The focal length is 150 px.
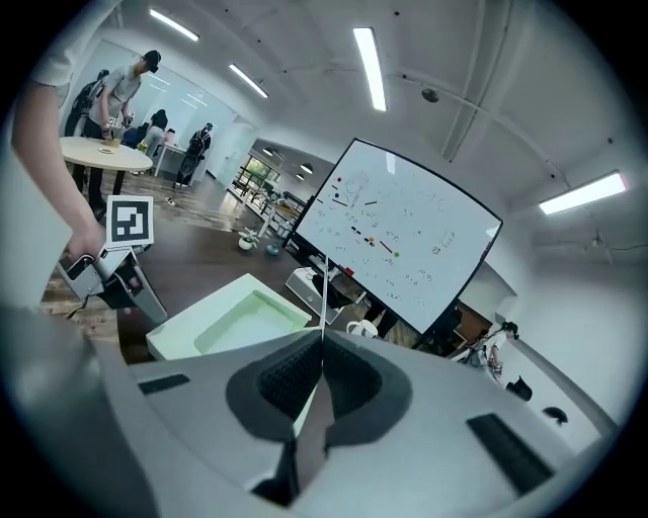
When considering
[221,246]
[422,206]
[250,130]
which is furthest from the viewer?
[250,130]

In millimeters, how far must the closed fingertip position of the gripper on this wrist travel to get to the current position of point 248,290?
326

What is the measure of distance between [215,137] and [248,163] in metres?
1.602

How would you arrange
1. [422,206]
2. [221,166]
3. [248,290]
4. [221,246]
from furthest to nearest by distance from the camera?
1. [221,166]
2. [422,206]
3. [221,246]
4. [248,290]

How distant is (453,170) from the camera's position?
219.3 cm

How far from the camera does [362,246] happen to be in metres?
0.983

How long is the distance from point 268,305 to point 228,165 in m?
6.086

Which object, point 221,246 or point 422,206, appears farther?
point 422,206

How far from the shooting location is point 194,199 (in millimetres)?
2617

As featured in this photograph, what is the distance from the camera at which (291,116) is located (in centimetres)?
370.4

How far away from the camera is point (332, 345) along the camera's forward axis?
9.0 centimetres

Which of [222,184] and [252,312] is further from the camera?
[222,184]

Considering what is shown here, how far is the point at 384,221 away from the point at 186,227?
1055mm

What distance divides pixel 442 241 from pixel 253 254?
1.049 metres

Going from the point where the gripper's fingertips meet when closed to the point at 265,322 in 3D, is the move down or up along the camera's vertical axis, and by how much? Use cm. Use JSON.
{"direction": "down", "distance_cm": 12.8}

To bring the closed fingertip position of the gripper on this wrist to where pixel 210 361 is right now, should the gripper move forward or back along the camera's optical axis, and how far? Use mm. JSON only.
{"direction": "back", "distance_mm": 57}

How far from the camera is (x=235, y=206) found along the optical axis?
377.5 cm

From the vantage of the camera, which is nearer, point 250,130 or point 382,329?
point 382,329

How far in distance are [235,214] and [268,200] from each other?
1374 mm

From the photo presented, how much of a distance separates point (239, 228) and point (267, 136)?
3.668 metres

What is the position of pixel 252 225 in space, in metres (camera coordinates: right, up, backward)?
(-1.675, 0.746, -3.404)

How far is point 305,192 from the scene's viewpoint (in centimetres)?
441.8

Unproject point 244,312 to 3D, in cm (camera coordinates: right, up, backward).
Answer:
(-20.8, -14.8, -36.6)

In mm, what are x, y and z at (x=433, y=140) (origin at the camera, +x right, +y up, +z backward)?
(2201, 2318, -2196)

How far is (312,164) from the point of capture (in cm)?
414.2

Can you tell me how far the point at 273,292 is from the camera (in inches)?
16.80

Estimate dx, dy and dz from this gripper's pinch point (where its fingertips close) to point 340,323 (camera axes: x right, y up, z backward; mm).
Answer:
(80, -224, -494)
